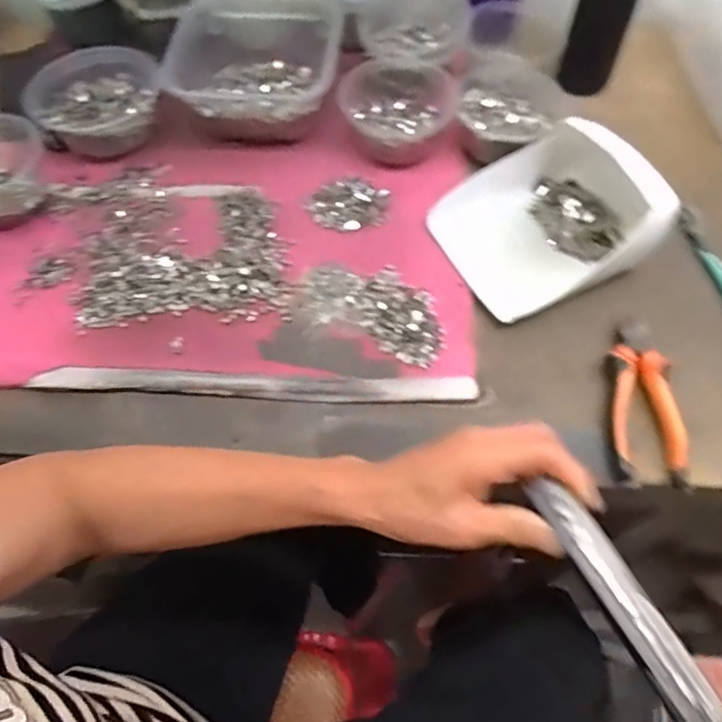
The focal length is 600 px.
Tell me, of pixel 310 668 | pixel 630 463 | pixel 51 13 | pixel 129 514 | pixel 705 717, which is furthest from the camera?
pixel 51 13

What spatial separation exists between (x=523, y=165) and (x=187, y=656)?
21.62 inches

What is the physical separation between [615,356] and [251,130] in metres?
0.427

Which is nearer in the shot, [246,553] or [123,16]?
[246,553]

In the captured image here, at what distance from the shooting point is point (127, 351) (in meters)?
0.524

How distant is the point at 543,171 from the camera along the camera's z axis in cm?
58.9

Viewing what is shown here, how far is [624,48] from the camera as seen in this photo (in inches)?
28.05

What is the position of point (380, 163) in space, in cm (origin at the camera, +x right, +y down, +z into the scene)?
(2.1, -20.5, 61.8)

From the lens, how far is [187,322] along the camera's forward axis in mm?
537

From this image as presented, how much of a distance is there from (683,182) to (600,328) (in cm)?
21.5

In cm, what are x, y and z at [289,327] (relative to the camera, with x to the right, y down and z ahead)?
(-6.4, -3.0, 53.6)

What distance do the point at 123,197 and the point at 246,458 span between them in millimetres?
354

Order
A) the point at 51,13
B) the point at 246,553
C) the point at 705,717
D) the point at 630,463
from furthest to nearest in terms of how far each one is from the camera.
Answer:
the point at 51,13 > the point at 246,553 > the point at 630,463 > the point at 705,717

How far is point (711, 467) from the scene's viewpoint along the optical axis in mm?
470

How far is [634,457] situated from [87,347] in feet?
1.539

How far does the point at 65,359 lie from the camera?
52.3cm

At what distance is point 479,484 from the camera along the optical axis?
349 millimetres

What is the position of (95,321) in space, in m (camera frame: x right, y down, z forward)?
(-0.241, -0.036, 0.540)

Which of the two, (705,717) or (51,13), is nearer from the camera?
(705,717)

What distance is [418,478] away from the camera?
35.5 centimetres

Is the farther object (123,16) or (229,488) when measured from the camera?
(123,16)

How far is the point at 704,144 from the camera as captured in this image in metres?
0.640

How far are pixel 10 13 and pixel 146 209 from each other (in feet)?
1.222
